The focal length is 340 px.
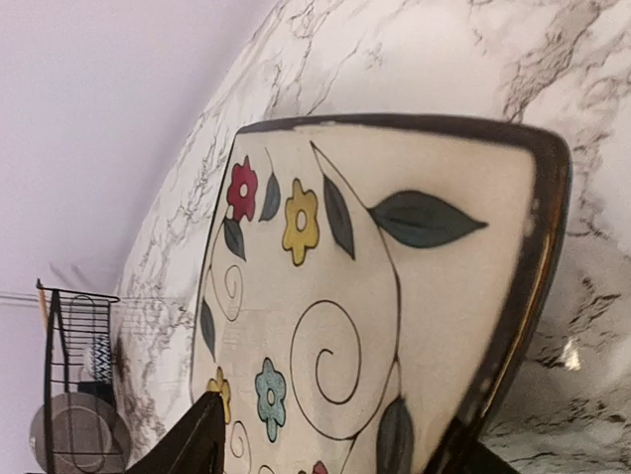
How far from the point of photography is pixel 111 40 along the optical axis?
25.2cm

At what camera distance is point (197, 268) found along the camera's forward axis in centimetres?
29.2

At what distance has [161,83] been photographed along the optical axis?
31.8cm

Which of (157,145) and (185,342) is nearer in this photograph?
(185,342)

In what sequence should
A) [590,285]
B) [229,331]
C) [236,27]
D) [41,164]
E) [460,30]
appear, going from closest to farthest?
[590,285] < [460,30] < [229,331] < [236,27] < [41,164]

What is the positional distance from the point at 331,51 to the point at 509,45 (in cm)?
10.8

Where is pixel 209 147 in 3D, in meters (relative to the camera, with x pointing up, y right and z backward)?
(0.084, -0.099, -0.304)

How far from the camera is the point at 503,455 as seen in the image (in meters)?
0.086

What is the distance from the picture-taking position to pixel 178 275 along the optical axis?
1.105 feet

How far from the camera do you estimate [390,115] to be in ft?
0.433

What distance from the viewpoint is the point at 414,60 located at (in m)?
0.134

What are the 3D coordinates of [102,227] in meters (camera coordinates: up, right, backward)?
(0.017, -0.381, -0.531)

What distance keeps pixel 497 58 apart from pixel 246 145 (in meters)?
0.148

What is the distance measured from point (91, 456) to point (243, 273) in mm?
564

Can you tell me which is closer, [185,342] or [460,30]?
[460,30]

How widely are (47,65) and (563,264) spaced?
42.7 cm

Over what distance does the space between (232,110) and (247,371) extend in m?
0.211

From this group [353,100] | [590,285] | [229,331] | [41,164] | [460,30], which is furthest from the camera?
[41,164]

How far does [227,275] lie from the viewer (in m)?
0.208

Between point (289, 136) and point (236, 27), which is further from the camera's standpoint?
point (236, 27)

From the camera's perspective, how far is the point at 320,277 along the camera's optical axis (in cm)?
14.0

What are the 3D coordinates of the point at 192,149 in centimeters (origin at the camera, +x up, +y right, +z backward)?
(9.4, -13.2, -34.4)

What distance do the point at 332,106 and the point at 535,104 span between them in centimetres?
10.6
